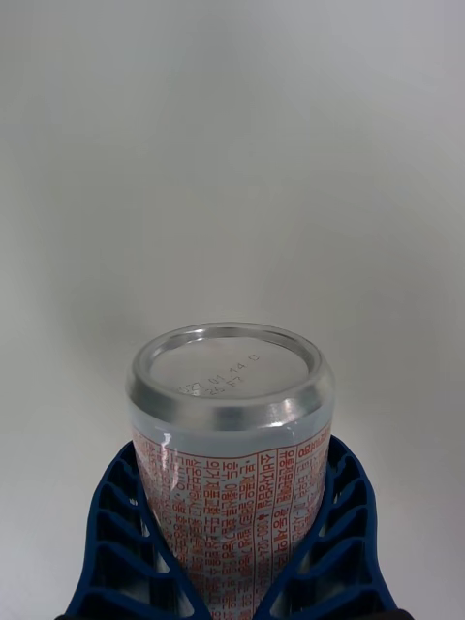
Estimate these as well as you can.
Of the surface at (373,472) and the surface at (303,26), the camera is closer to the surface at (303,26).
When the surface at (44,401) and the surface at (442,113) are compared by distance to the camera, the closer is the surface at (442,113).
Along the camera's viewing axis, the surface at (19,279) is 16.1 cm out.
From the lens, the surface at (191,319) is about 15.7 cm away.
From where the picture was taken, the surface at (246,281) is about 15.2 cm away.
